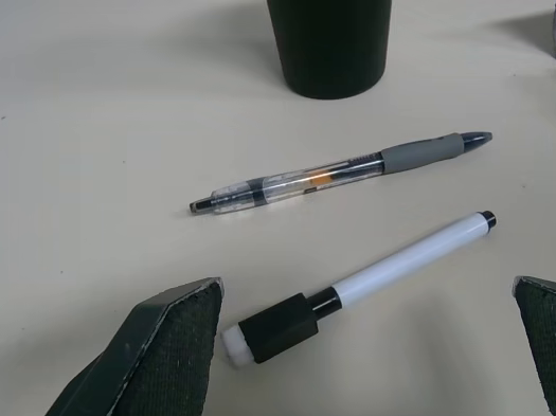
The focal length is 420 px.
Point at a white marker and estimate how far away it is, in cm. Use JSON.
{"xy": [270, 332], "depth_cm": 13.6}
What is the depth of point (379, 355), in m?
0.14
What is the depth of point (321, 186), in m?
0.19
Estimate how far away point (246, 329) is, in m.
0.14
